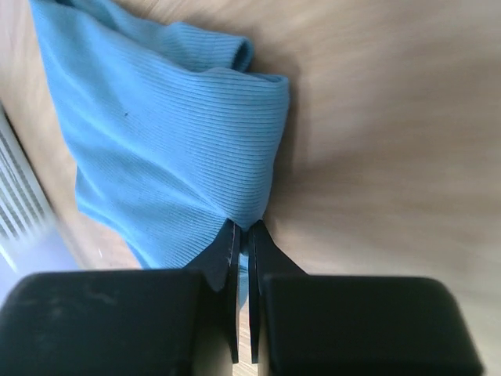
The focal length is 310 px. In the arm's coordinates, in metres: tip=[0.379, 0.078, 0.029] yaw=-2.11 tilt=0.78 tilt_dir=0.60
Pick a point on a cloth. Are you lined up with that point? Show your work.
Cloth: pixel (173, 131)
Where the gripper would land if lowered vertically: (267, 210)
Gap right in the picture ≈ -0.037 m
Gap up in the picture ≈ 0.041 m
Picture right, in the arm's axes = (cos(yaw), sin(yaw)) = (cos(-2.11), sin(-2.11)) = (-0.513, -0.858)
Picture up, in the arm's axes = (-sin(yaw), cos(yaw)) = (0.858, -0.513)
Move = gap right × picture right + gap up × picture up = -0.037 × (-0.513, -0.858) + 0.041 × (0.858, -0.513) = (0.054, 0.011) m
New position = tip + move = (0.379, 0.078) + (0.054, 0.011) = (0.433, 0.089) m
Length of the move = √(0.054² + 0.011²) = 0.055 m
Lined up (within 0.02 m)? 0.055 ≥ 0.02, so no
